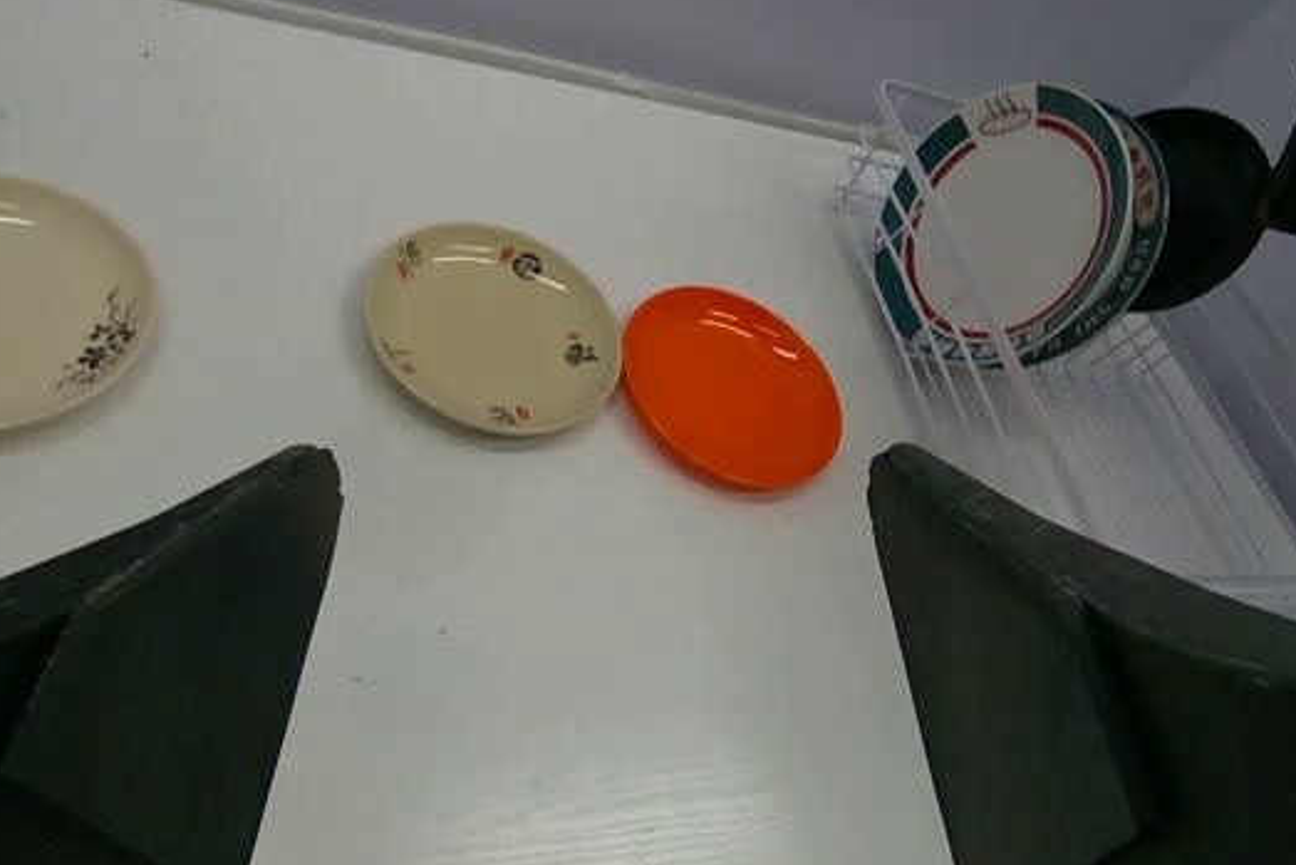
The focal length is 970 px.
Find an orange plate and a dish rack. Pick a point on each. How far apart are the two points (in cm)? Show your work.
Orange plate: at (729, 387), depth ~ 61.4 cm
Dish rack: at (1111, 437), depth ~ 75.5 cm
Offset in the image plane ~ 31.5 cm
Depth offset = 75.5 - 61.4 = 14.1 cm
Distance = sqrt(offset in the image plane**2 + depth offset**2) = sqrt(31.5**2 + 14.1**2) = 34.5 cm
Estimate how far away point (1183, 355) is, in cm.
90.0
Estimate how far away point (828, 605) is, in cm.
54.0
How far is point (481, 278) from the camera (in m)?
0.584
